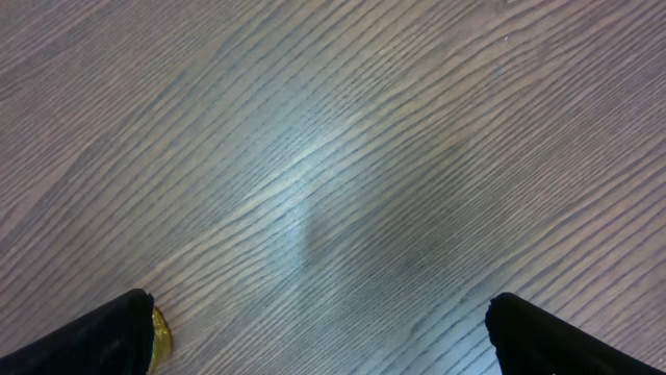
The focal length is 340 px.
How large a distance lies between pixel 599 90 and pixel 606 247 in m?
0.124

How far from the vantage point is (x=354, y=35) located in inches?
10.89

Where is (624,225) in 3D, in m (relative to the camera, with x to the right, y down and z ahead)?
(0.230, 0.031, 0.261)

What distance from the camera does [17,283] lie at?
0.290 meters

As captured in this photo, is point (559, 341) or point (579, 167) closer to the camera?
point (559, 341)

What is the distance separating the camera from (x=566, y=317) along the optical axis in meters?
0.262

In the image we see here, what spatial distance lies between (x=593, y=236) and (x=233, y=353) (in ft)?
0.995

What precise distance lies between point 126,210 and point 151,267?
0.172 ft

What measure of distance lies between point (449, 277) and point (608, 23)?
23.7 centimetres

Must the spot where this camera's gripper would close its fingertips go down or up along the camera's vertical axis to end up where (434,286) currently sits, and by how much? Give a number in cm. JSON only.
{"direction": "down", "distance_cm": 4.5}

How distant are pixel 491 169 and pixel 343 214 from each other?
0.123 meters

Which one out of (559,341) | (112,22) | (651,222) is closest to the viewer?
(559,341)

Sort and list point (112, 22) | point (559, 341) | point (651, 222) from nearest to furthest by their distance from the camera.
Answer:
point (559, 341)
point (651, 222)
point (112, 22)

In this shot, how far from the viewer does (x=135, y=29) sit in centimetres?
28.8

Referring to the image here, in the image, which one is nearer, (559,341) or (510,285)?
(559,341)

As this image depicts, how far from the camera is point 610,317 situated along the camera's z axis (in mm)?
260

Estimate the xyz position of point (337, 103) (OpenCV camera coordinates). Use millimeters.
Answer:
(6, -67, 276)

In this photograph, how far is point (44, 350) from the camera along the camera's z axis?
0.059 m

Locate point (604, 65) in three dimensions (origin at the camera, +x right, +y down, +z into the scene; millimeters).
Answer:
(217, -96, 264)

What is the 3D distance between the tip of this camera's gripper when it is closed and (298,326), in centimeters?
19.8

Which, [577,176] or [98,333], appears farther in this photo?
[577,176]

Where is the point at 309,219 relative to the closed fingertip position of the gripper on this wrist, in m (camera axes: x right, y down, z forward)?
(-0.016, -0.008, 0.181)

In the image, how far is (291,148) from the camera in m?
0.278

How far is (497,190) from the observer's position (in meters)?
0.267

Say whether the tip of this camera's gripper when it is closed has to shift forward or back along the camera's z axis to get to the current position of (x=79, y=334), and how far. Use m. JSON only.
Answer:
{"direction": "back", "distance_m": 0.030}

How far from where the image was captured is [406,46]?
0.898ft

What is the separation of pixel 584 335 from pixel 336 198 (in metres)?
0.212
